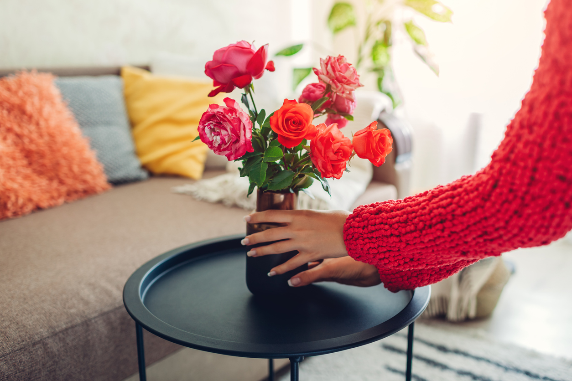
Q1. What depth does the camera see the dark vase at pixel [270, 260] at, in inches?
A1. approx. 39.5 inches

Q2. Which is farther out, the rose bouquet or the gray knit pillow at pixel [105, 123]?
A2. the gray knit pillow

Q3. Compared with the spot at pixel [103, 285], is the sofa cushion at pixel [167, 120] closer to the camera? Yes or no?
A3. no

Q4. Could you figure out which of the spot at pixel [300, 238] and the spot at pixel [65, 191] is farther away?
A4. the spot at pixel [65, 191]

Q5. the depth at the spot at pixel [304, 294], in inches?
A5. approx. 41.7 inches

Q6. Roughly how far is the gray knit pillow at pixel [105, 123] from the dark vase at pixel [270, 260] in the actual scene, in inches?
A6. approx. 40.5 inches

